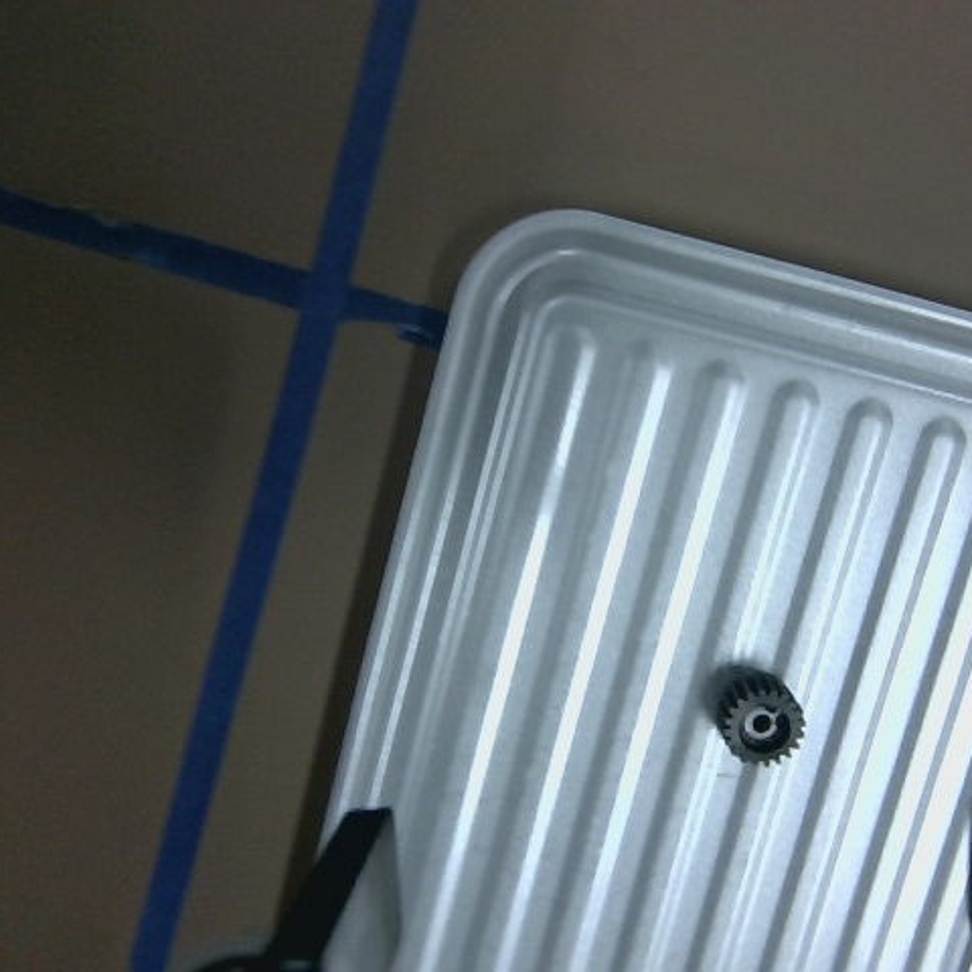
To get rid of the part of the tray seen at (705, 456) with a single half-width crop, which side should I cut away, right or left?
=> right
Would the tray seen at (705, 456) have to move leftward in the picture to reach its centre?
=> yes
